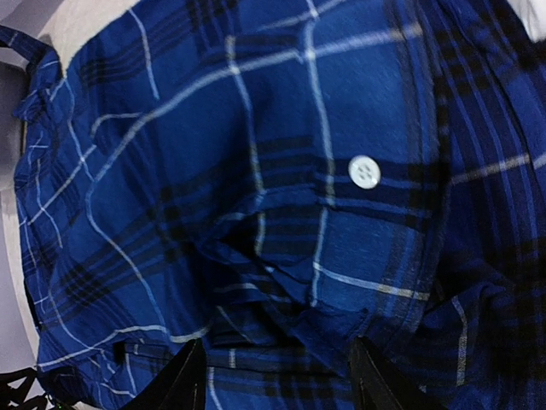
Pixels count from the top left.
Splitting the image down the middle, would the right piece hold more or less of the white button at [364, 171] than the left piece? more
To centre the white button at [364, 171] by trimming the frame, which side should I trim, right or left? left
